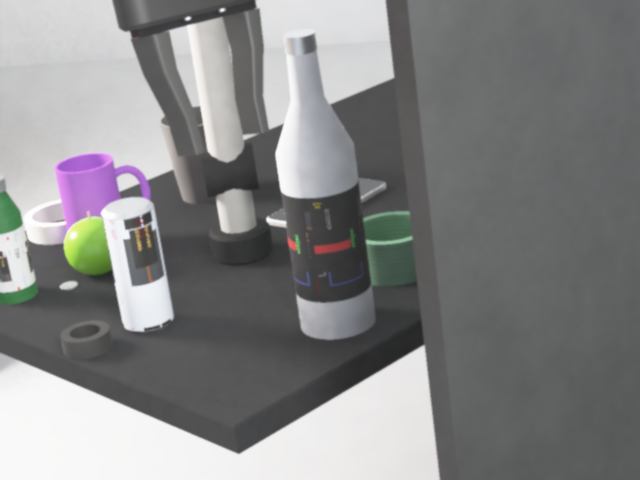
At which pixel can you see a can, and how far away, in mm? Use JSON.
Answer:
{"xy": [138, 265], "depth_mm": 1512}

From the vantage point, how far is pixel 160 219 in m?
1.855

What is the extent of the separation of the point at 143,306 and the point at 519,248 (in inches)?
20.84

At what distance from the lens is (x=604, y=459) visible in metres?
1.258

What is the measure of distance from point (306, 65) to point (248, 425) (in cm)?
33.8

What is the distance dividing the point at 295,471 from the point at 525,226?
1506 millimetres

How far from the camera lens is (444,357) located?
1.082 m

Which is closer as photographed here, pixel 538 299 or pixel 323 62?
pixel 538 299

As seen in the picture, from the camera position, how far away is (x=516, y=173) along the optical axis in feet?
3.611

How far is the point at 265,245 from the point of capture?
1686mm

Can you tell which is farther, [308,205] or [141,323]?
[141,323]

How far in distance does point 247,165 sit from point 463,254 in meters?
0.610

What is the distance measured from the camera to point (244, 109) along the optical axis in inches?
44.89

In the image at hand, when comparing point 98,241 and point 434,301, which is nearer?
point 434,301

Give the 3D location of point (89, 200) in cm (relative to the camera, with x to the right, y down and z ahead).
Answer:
(-26.8, -4.6, 173.3)

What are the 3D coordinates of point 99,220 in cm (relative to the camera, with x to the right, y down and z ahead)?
(-25.1, -2.2, 169.7)

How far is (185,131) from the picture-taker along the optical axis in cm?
108.9

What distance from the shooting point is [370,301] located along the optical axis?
148.6 cm
